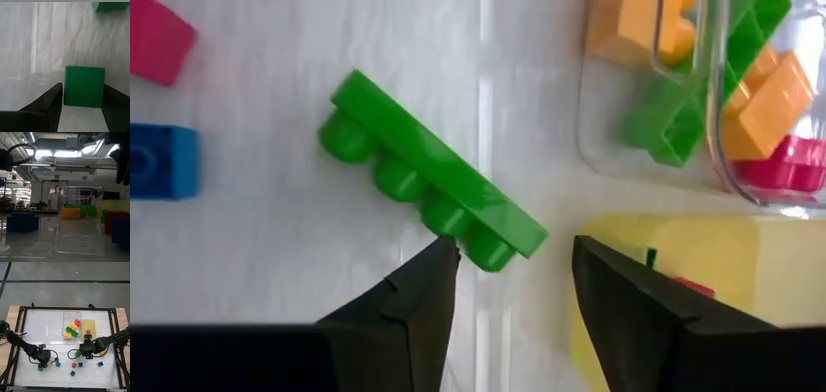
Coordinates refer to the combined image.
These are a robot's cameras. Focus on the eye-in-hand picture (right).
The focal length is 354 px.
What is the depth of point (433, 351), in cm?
7.7
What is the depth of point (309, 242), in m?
0.189
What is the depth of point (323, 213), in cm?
19.0
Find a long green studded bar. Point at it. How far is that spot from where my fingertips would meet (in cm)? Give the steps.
Where the fingertips would meet: at (513, 256), depth ~ 10.9 cm
Long green studded bar: at (429, 173), depth ~ 17.2 cm
Ahead = object depth - fingertip depth = 17.2 - 10.9 = 6.3 cm
Right of the fingertips ~ -3.4 cm
Down from the fingertips ~ -3.0 cm
Distance = sqrt(ahead**2 + right**2 + down**2) = sqrt(6.3**2 + (-3.4)**2 + (-3.0)**2) = 7.8 cm
